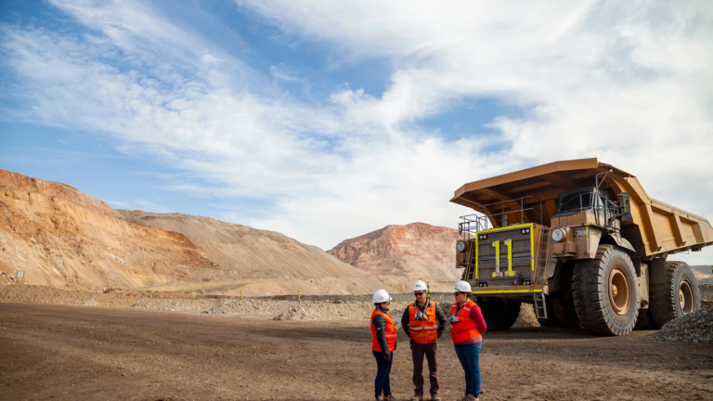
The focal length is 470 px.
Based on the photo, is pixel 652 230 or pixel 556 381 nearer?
pixel 556 381

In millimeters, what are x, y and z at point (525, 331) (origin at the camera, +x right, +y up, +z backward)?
(4642, -3599, -12820)

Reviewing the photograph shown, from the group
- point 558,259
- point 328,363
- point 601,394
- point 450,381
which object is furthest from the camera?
point 558,259

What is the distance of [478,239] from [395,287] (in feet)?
202

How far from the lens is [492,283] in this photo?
11.2 m

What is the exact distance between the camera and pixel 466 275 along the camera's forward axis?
12.0 m

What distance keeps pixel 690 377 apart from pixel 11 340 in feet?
44.0

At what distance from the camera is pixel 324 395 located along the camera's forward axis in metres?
5.77

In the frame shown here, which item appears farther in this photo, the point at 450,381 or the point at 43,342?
the point at 43,342

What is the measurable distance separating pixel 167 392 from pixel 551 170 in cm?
908

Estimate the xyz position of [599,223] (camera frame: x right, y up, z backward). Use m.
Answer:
(5.59, -0.52, -10.77)

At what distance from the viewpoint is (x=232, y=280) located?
59906 millimetres

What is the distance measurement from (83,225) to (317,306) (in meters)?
48.0

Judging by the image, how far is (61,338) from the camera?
455 inches

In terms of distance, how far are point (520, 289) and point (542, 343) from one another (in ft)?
4.02

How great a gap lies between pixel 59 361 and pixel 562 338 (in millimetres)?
10475

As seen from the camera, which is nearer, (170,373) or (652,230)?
(170,373)

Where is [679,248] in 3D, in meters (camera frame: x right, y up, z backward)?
(9.33, -1.38, -13.53)

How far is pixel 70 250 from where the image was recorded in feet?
162

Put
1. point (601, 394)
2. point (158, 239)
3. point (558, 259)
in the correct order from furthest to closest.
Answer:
point (158, 239) > point (558, 259) > point (601, 394)

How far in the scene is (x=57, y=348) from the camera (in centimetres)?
987

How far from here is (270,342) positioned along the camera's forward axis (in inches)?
448

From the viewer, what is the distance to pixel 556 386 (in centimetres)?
597
